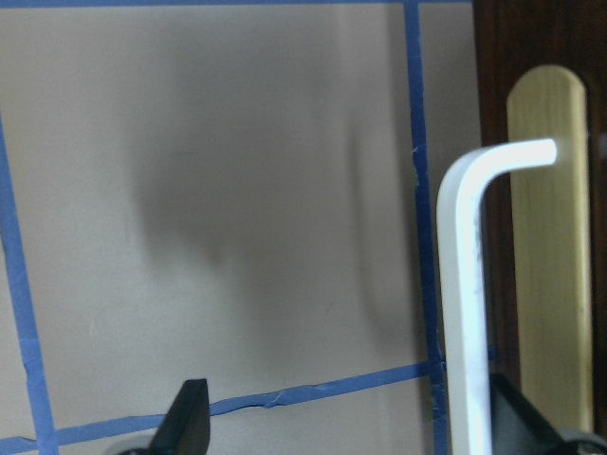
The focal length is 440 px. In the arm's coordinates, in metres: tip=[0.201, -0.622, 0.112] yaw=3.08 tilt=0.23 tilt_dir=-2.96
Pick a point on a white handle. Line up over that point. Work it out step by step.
White handle: at (467, 179)
Spot straight below the gripper: (286, 312)
Gap right in the image ≈ 0.039 m
Gap up in the image ≈ 0.074 m
Image right, in the arm's axes = (cos(yaw), sin(yaw)) = (cos(3.08), sin(3.08)) = (-0.998, 0.062)
Image up, in the arm's axes = (-sin(yaw), cos(yaw)) = (-0.062, -0.998)
Move = gap right × image right + gap up × image up = 0.039 × (-0.998, 0.062) + 0.074 × (-0.062, -0.998) = (-0.044, -0.071) m
New position = tip + move = (0.201, -0.622) + (-0.044, -0.071) = (0.157, -0.693) m
Distance to move = √((-0.044)² + (-0.071)²) = 0.084 m
Lined up before moving (within 0.02 m)? 0.084 ≥ 0.02, so no
